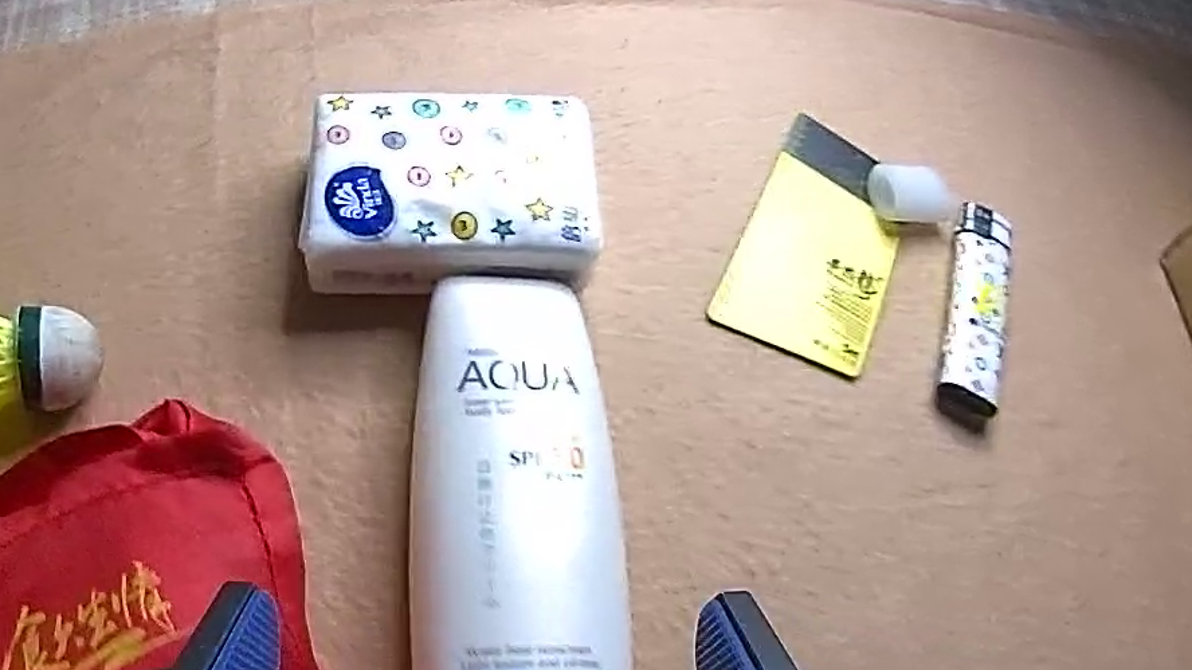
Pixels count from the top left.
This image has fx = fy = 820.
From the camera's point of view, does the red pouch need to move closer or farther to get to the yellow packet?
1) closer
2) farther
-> 2
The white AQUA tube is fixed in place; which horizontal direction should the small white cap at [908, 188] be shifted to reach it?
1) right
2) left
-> 2
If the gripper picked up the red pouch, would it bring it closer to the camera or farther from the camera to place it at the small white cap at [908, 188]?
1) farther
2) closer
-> 1
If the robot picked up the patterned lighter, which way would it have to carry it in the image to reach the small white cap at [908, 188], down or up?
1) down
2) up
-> 2
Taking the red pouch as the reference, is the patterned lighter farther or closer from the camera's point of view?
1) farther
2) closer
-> 1
